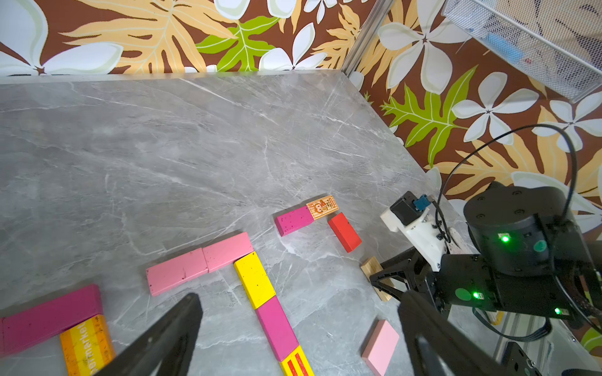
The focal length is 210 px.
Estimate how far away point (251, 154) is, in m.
0.389
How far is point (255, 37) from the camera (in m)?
0.477
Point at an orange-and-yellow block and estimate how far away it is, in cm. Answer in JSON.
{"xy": [88, 351], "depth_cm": 19.2}
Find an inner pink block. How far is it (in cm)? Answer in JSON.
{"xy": [180, 269], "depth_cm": 24.9}
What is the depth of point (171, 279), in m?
0.241
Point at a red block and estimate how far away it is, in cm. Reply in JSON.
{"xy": [348, 237], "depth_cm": 36.4}
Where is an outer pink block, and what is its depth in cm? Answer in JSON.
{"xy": [379, 350], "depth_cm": 29.2}
